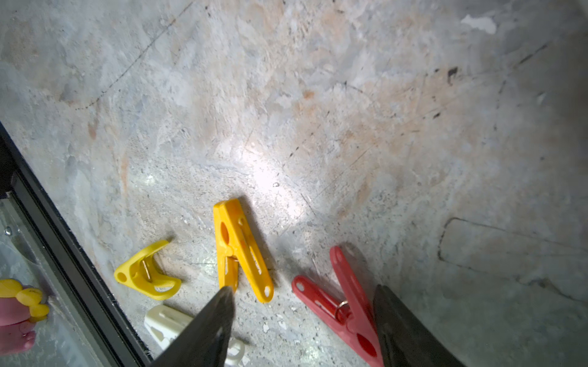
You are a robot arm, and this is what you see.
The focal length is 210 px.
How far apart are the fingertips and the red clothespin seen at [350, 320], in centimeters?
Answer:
The Euclidean distance from the gripper fingertips to the red clothespin seen at [350, 320] is 2.7 cm.
